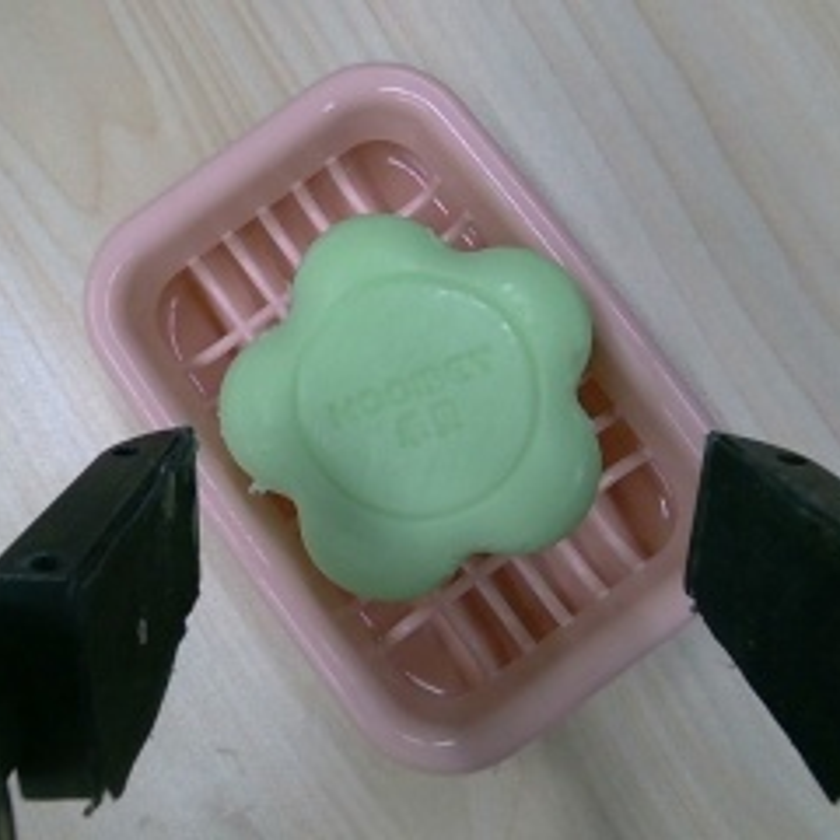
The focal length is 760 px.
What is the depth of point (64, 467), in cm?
17.6
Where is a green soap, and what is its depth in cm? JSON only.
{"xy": [404, 418], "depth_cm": 12.0}
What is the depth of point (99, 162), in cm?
18.2
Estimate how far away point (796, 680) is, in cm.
7.7
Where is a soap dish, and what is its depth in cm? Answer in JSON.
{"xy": [456, 670], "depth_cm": 14.9}
